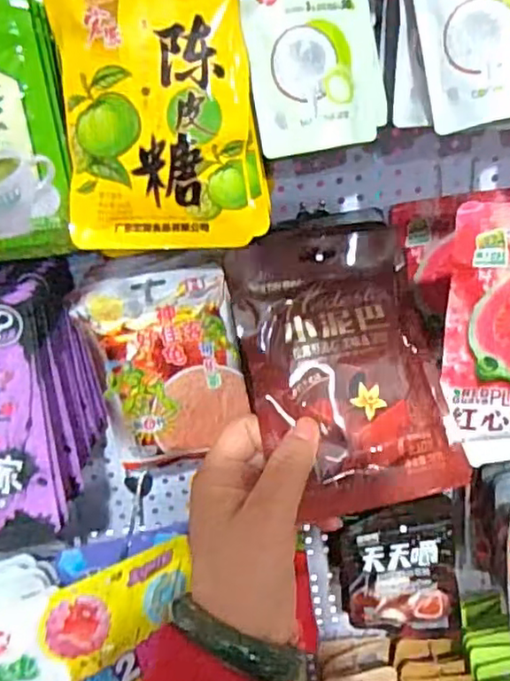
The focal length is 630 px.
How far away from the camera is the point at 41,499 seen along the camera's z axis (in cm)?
41.4

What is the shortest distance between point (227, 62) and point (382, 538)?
36.8cm

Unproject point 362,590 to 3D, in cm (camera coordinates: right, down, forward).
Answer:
(8.9, 20.7, 52.3)

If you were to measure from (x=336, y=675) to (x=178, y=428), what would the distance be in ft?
1.166

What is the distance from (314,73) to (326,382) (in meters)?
0.175

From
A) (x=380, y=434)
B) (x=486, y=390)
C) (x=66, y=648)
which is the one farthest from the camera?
(x=66, y=648)

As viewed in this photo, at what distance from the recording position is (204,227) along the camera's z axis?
1.244 ft

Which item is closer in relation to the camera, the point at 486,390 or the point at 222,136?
the point at 222,136

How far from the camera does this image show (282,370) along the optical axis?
36.4cm

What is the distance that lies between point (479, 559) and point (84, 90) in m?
0.511

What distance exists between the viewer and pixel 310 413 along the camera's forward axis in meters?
0.355

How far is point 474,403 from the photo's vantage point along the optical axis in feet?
1.376

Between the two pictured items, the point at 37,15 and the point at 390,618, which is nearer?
the point at 37,15

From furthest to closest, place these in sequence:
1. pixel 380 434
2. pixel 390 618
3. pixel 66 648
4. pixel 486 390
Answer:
pixel 390 618
pixel 66 648
pixel 486 390
pixel 380 434

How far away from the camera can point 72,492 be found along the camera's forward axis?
1.533ft

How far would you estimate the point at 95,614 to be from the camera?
1.601ft

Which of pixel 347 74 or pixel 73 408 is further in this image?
pixel 73 408

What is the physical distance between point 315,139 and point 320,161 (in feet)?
0.446

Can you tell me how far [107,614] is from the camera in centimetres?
49.4

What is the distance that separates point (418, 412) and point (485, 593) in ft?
1.256

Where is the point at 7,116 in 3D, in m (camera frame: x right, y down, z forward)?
(-0.143, -0.130, 0.371)

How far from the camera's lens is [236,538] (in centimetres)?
31.6

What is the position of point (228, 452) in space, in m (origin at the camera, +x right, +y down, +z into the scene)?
(-0.014, 0.061, 0.348)
